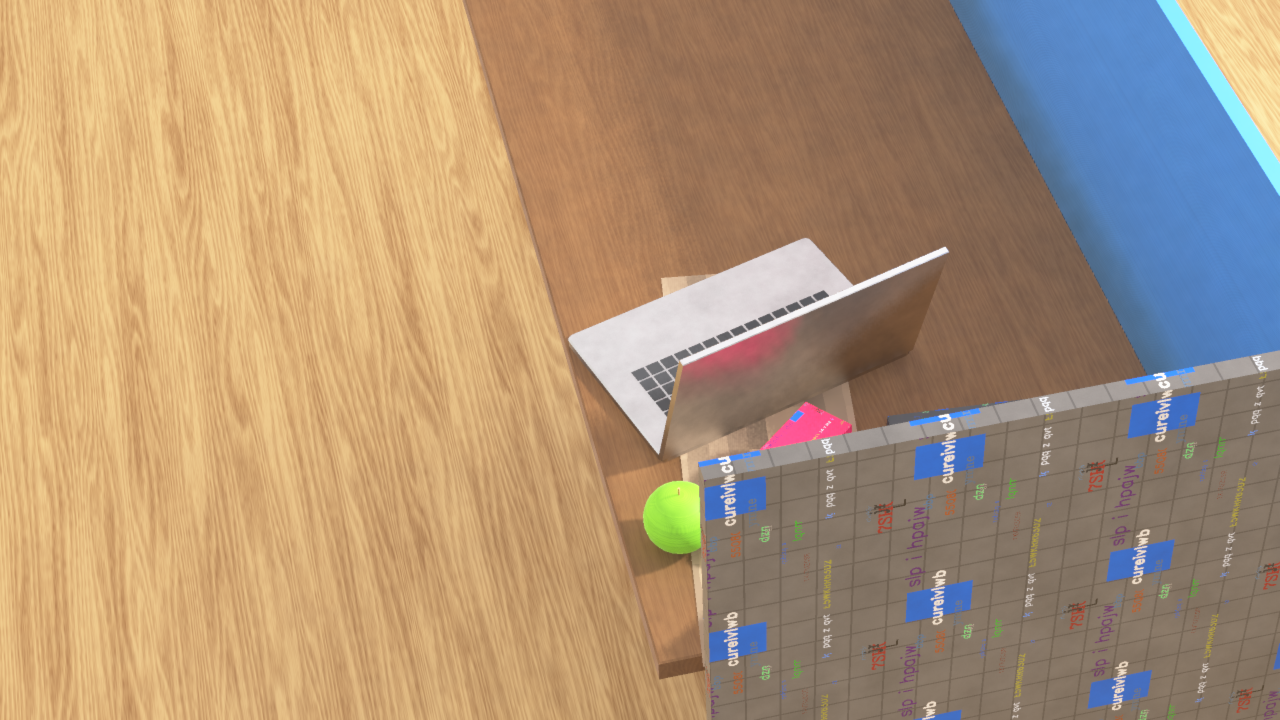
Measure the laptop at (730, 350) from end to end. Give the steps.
Actual size ≈ 41.4 cm
Edge pixels: (613, 400), (945, 261)
Size in pixels = sqrt((945 - 613)^2 + (400 - 261)^2) = 360 px
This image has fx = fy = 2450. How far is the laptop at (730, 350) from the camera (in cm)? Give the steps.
Distance = focal length * actual size / size in pixels = 2450 * 41.4 / 360 = 281.8 cm
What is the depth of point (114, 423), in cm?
397.1
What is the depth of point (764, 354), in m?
2.644
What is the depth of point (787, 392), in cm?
276.1
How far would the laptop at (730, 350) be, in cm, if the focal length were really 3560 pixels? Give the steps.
Distance = focal length * actual size / size in pixels = 3560 * 41.4 / 360 = 409.4 cm
